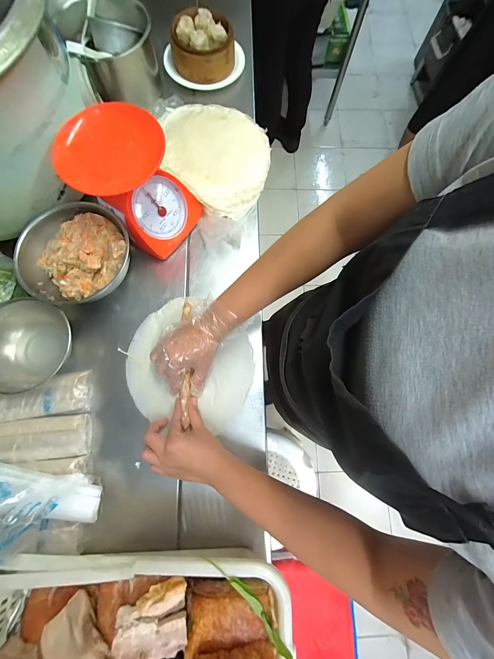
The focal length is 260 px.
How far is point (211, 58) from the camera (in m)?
0.571
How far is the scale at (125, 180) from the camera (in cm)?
46.8
